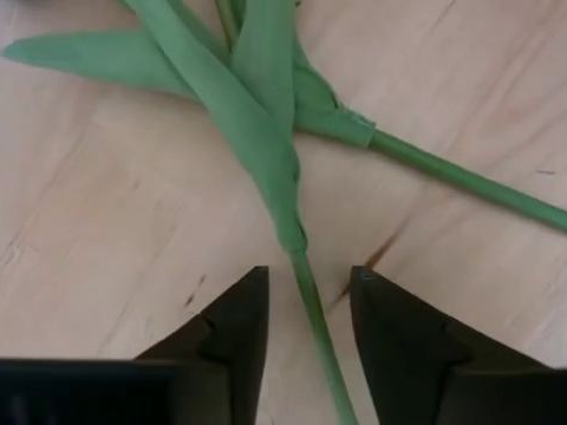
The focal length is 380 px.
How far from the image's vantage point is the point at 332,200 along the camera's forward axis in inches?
4.49

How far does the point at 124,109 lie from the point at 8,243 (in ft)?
0.192

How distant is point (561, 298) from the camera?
110 mm

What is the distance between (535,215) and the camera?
0.108 meters

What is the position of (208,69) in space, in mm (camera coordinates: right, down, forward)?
(-21, -39, 104)

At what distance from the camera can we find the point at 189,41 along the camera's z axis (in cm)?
10.4

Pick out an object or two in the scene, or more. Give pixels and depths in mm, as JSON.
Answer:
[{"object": "slender green stem", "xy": [312, 319], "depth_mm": 112}]

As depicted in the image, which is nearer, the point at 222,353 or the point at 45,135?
the point at 222,353

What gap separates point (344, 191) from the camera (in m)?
0.114

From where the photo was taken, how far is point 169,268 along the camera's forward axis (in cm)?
11.6

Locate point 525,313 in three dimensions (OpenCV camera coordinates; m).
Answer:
(0.068, 0.028, 0.110)

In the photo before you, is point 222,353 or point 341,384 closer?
point 222,353

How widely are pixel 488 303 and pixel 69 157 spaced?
135 mm

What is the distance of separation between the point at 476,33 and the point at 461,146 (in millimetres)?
33

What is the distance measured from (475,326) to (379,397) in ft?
0.152

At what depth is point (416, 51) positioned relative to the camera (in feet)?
0.374

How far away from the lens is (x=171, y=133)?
117mm
